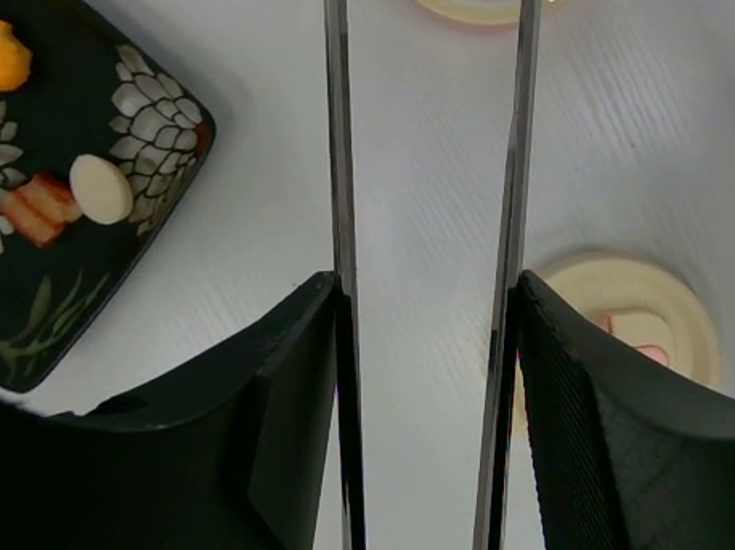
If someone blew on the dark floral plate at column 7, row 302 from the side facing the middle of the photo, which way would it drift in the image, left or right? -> left
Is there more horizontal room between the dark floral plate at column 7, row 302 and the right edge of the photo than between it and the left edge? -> yes
